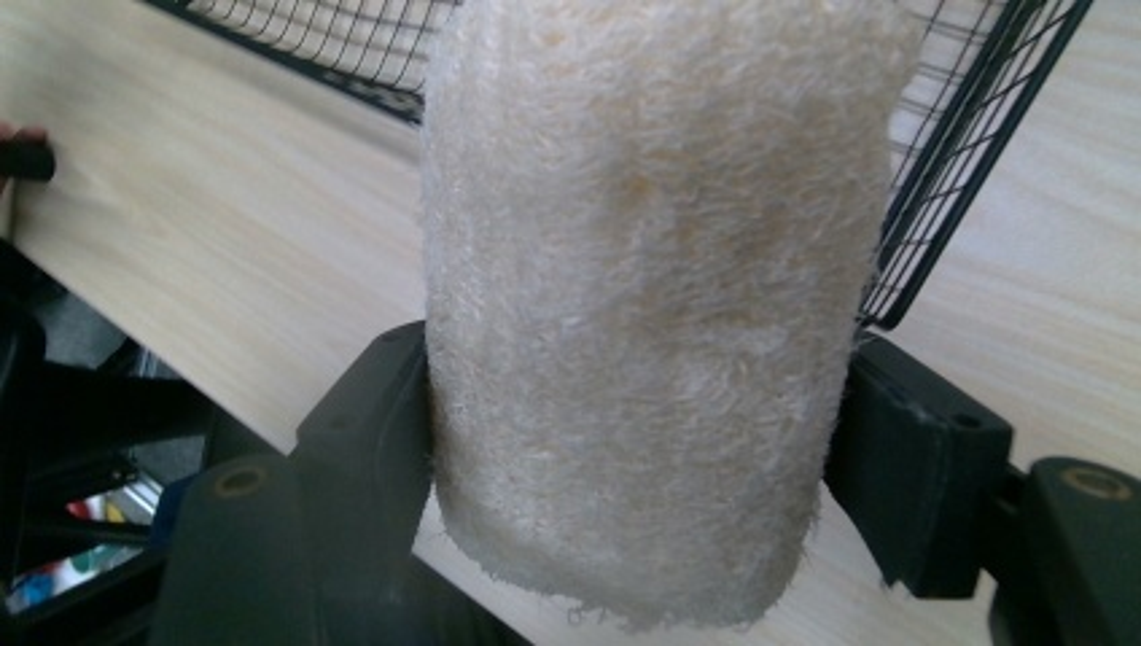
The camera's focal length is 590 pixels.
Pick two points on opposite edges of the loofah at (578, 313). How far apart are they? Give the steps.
Real size ≈ 5.3 cm
Opposite edges: (426, 313), (854, 313)
Size in pixels = 854 - 426 = 428 px
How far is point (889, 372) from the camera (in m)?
0.080
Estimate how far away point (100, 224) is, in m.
0.359
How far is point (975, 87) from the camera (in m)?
0.189
